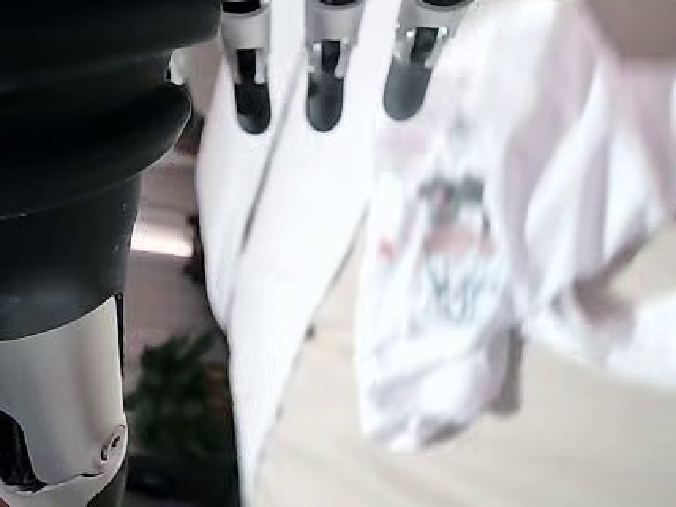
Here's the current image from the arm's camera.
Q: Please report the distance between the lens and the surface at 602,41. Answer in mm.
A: 343
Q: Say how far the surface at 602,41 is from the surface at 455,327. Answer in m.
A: 0.210
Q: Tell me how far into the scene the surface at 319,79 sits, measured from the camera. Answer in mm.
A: 167
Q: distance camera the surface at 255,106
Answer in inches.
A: 6.6
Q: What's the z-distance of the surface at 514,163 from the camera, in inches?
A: 13.1
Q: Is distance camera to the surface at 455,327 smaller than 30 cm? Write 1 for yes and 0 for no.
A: 0
